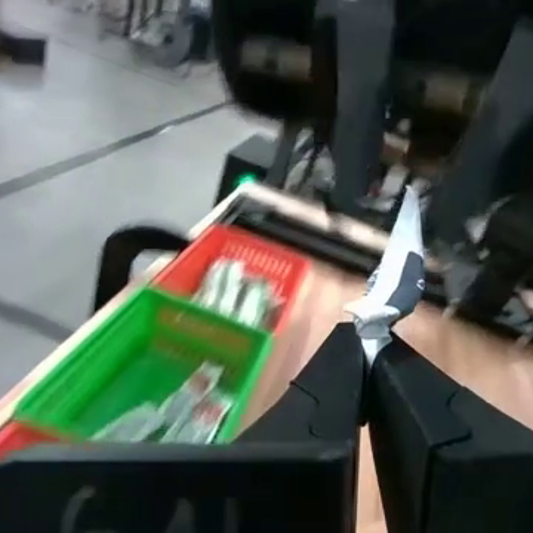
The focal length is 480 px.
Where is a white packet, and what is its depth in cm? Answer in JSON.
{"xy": [397, 274], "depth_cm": 10.1}
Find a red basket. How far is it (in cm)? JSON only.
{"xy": [240, 274], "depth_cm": 46.7}
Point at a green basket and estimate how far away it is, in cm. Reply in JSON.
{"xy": [150, 369], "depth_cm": 37.8}
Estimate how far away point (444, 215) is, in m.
0.119
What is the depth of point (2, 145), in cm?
246.4
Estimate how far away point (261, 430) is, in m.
0.063
